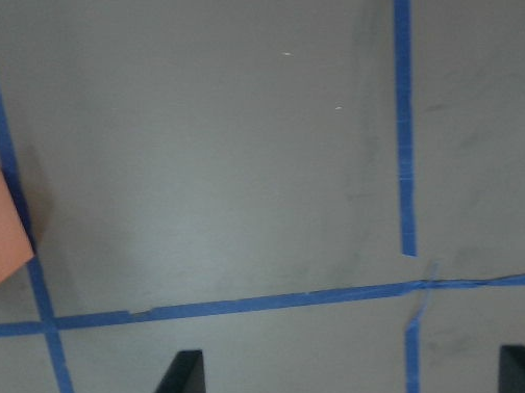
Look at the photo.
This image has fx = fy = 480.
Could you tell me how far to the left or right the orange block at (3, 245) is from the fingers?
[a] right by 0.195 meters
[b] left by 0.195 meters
b
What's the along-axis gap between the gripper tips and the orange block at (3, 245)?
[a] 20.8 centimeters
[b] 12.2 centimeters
b
